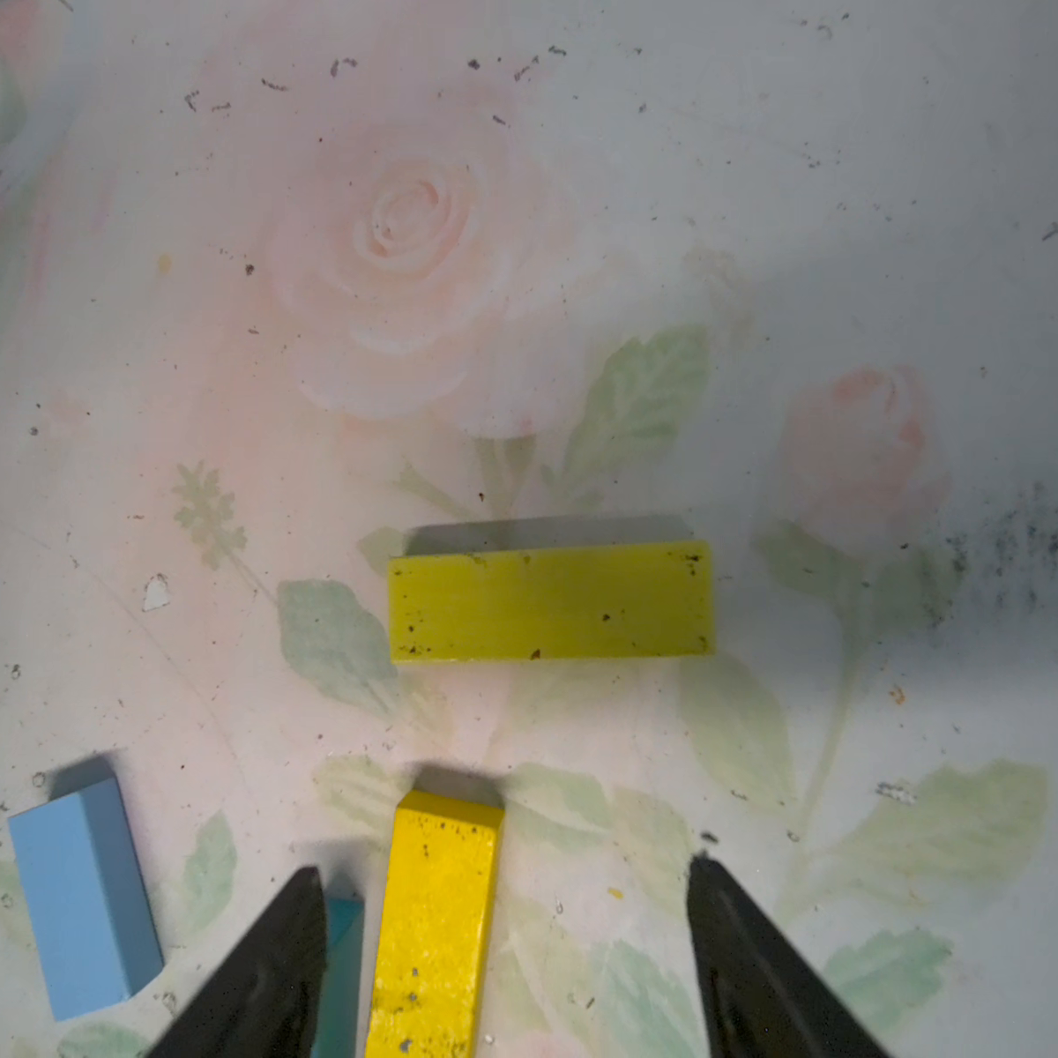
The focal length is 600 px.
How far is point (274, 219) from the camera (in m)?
0.20
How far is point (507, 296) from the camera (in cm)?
18.5
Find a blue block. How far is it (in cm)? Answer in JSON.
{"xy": [87, 901], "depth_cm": 18.4}
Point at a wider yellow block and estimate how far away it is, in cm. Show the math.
Pixel: (622, 600)
Opposite edges: (389, 610), (711, 597)
Apparent span = √((711 - 389)² + (610 - 597)²) = 322 px
Physical span ≈ 8.9 cm
Distance from the camera = focal length · physical span / apparent span = 600 · 8.9 / 322 = 16.6 cm
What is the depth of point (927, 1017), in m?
0.15
